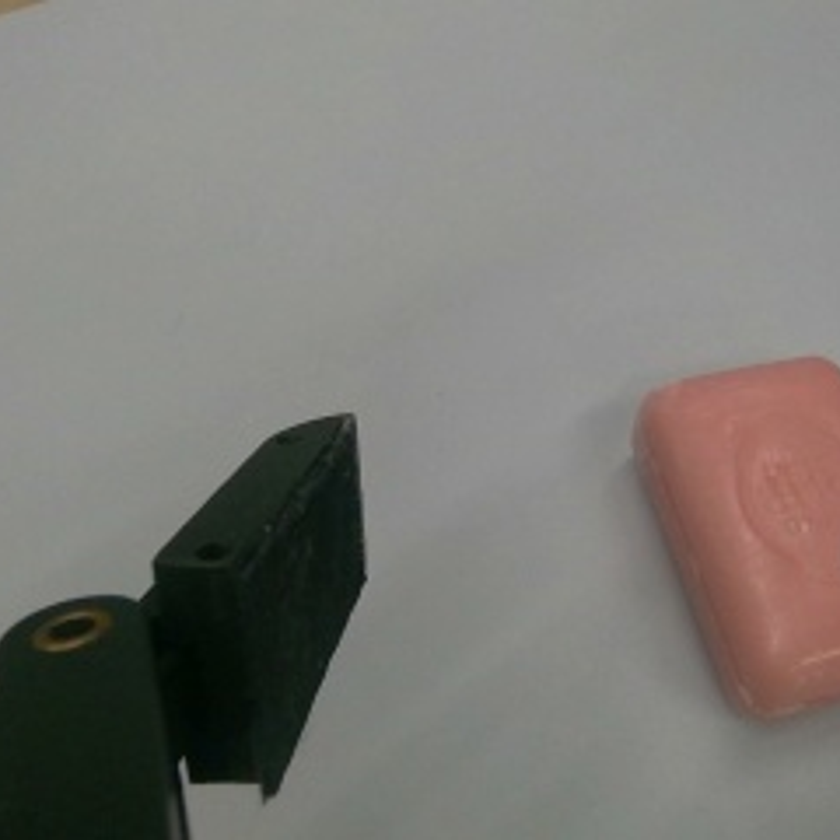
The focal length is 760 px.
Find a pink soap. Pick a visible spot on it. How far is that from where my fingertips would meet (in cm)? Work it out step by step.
Where the fingertips would meet: at (593, 470), depth: about 11.4 cm
Pink soap: at (747, 442), depth: about 17.1 cm
Ahead = object depth - fingertip depth = 17.1 - 11.4 = 5.7 cm
Right of the fingertips: about 4.0 cm
Down from the fingertips: about -0.2 cm
Distance = sqrt(ahead^2 + right^2 + down^2) = sqrt(5.7^2 + 4.0^2 + (-0.2)^2) = 7.0 cm
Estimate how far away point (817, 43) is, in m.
0.31
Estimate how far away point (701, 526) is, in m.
0.16
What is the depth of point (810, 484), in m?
0.17
